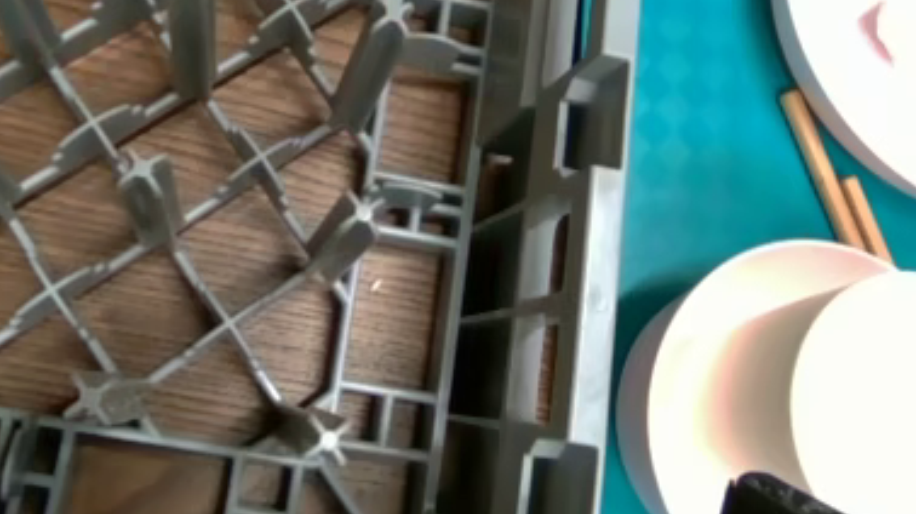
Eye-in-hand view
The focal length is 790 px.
<question>Pushing it away from the image centre, which direction does the teal tray located at (718, 200) go: left or right?</question>
<answer>Right.</answer>
<question>Moving sideways, through which edge could the teal tray located at (718, 200) leave the frame after the shorter trip: left or right?</question>
<answer>Right.</answer>
<question>If this photo were flipped horizontally, would the chopstick located at (854, 221) appear on the left or right side of the gripper?</question>
<answer>Left.</answer>
<question>Which way should the camera pan to push the thin wooden strip located at (798, 115) further from the centre of the view, right or left?</question>
<answer>Left.</answer>
<question>If you pan a magnifier upward starting at the photo's bottom edge, which of the chopstick located at (854, 221) or the thin wooden strip located at (798, 115) does it pass over first?</question>
<answer>The chopstick.</answer>
